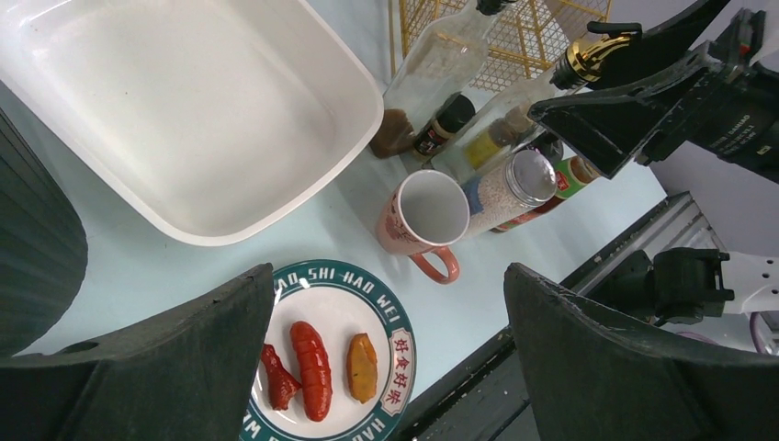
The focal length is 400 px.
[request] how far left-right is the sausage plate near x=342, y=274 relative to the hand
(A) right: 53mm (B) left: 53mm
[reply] B
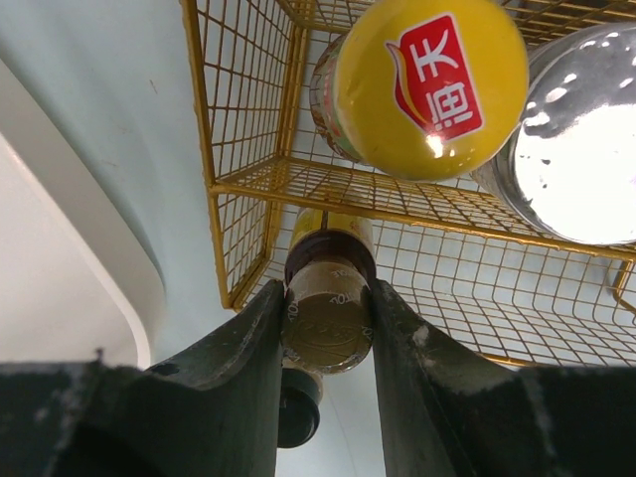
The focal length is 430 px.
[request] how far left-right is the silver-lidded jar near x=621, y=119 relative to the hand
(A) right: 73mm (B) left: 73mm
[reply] A
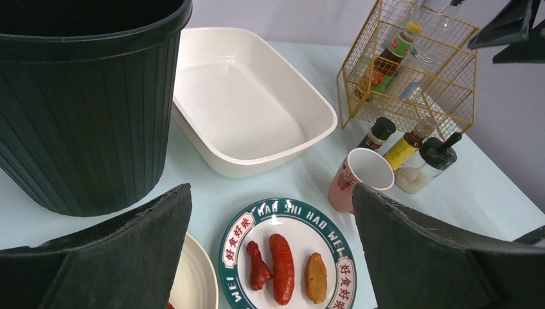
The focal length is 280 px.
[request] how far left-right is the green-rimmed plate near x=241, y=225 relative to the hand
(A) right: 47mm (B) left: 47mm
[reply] B
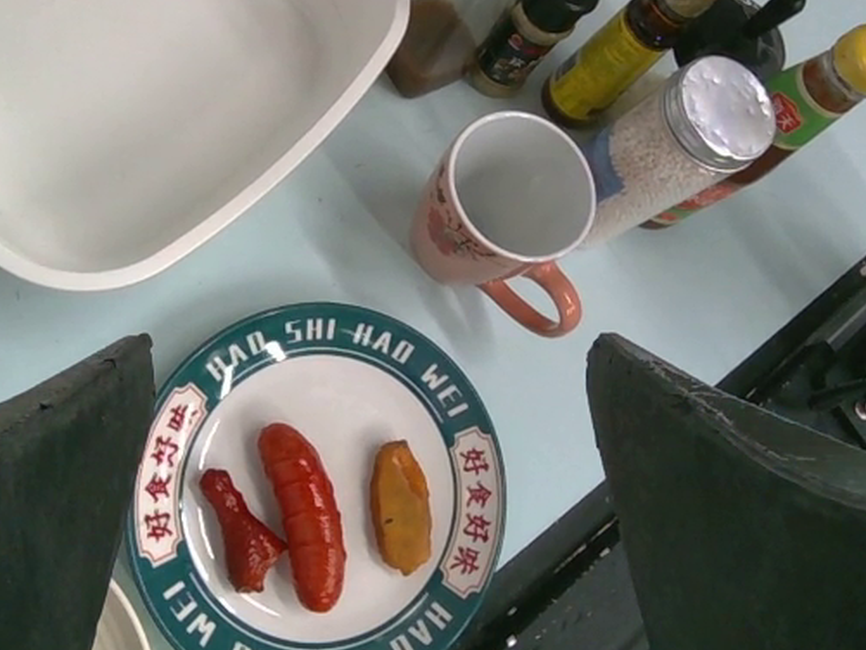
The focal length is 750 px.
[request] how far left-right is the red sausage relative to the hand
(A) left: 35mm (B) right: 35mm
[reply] A
